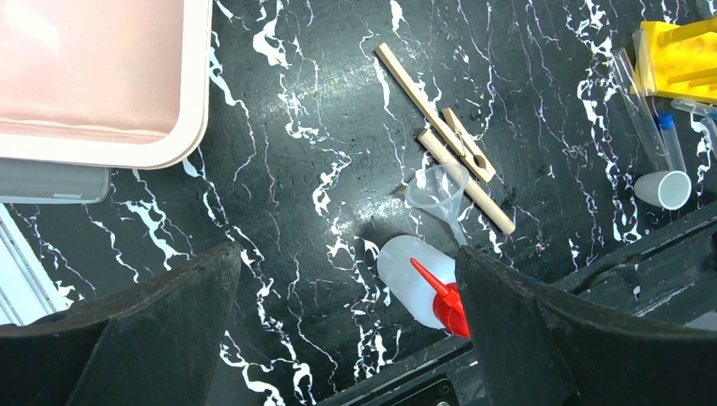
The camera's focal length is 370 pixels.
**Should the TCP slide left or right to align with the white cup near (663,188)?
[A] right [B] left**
A

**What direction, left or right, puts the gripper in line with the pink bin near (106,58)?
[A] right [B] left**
B

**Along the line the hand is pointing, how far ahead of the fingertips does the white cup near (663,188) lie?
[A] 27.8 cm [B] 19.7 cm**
B

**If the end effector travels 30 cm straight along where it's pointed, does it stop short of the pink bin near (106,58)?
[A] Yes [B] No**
B

